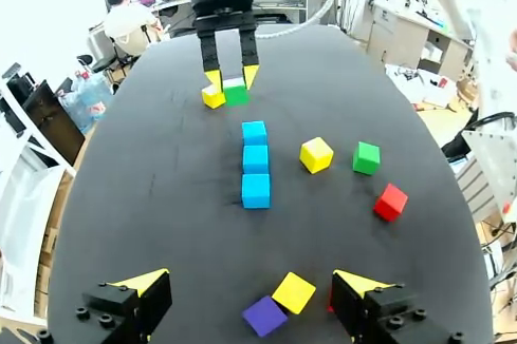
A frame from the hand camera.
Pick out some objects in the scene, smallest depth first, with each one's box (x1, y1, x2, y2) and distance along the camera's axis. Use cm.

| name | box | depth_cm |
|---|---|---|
| purple cube | [242, 297, 288, 337] | 17.7 |
| yellow cube | [272, 272, 316, 314] | 18.6 |
| red cube | [374, 184, 408, 222] | 22.4 |
| blue cube | [242, 174, 271, 209] | 24.3 |
| yellow cube | [299, 137, 334, 174] | 26.2 |
| blue cube | [243, 146, 269, 174] | 26.8 |
| blue cube | [242, 121, 267, 146] | 28.9 |
| yellow cube | [202, 84, 226, 109] | 35.1 |
| office chair | [76, 37, 139, 82] | 154.9 |

